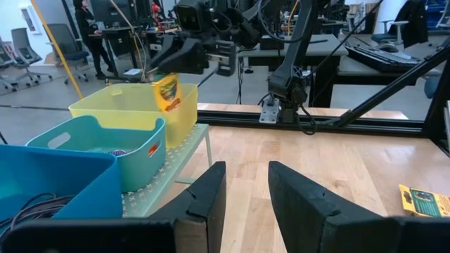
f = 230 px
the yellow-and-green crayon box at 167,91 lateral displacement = Left: 4.0 inches.
